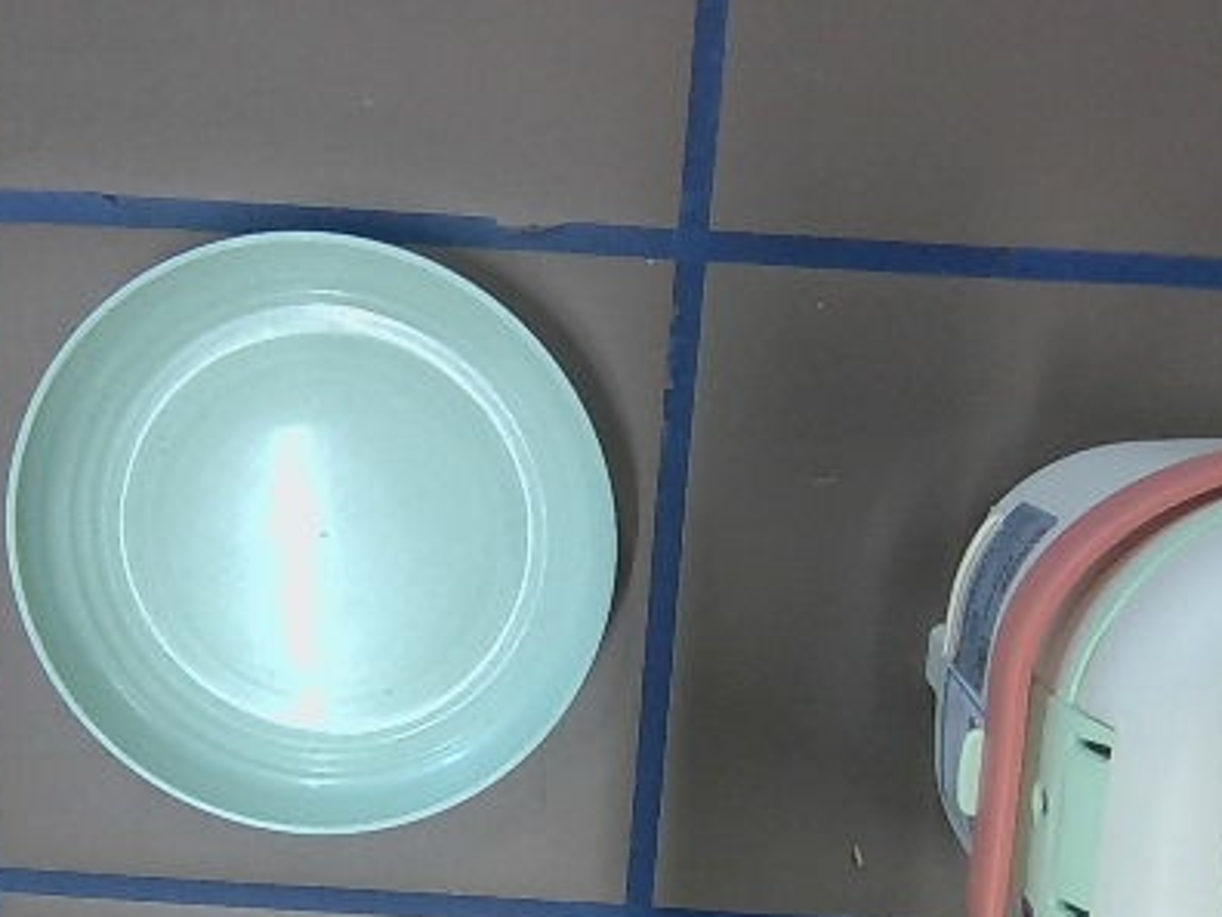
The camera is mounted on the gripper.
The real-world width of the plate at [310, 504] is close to 20.5 centimetres.
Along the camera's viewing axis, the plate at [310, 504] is 48.8 centimetres out.
